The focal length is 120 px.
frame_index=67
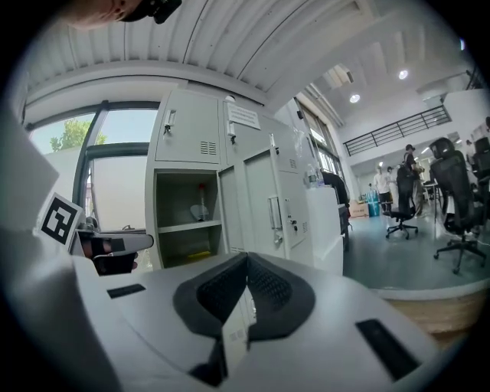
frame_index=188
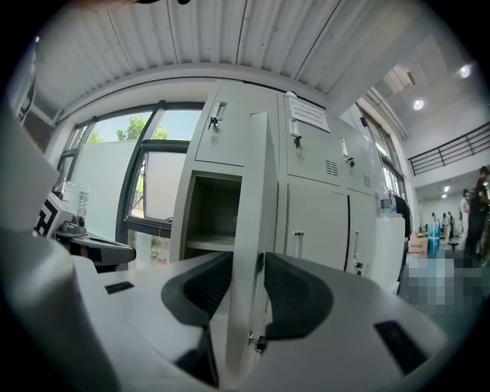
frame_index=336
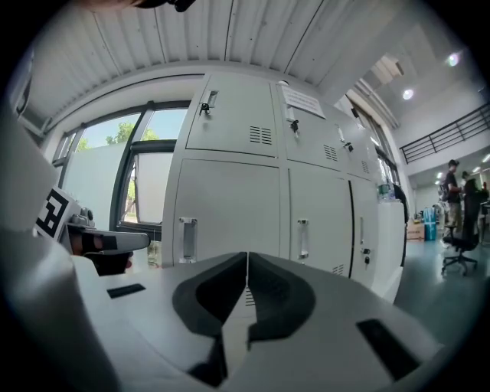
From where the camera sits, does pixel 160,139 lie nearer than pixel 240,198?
no
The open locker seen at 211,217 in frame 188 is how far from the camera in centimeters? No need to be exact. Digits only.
64
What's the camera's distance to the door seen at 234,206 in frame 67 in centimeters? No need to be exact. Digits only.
42
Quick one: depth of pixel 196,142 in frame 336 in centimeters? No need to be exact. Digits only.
28
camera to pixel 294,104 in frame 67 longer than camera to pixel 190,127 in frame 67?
yes
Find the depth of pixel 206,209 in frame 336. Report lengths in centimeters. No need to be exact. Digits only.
26
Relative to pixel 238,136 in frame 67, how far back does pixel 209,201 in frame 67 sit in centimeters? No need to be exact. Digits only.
9
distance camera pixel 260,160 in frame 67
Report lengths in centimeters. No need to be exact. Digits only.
36
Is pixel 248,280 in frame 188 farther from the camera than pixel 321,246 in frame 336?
no
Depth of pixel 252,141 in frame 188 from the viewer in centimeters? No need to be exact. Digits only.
11
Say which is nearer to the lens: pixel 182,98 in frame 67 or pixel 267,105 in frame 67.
pixel 182,98 in frame 67
